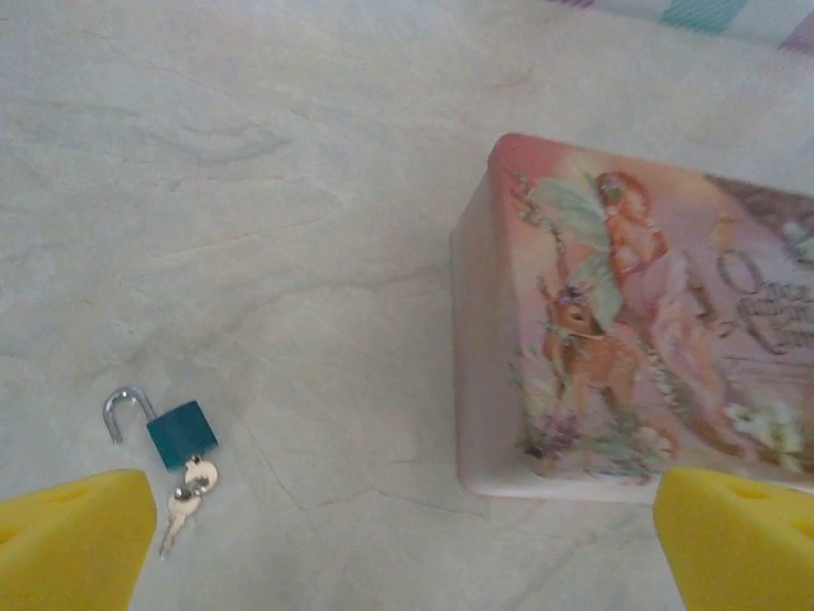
Compared with the fingertips, the pink illustrated tin box near (x=636, y=331) sits off to the side by 10.7 cm right.
The fingertips would draw even with the padlock near (x=179, y=434) after a forward move of 11.5 cm.
Lining my fingers up with the padlock near (x=179, y=434) takes a sideways move of 10.3 cm left.
Along the gripper's pointing direction, the key near (x=186, y=494) lies ahead of the fingertips by 10.0 cm.
Lining my fingers up with the key near (x=186, y=494) takes a sideways move of 9.9 cm left.
In the gripper's forward direction, the gap from the tips to the pink illustrated tin box near (x=636, y=331) measures 12.9 cm.
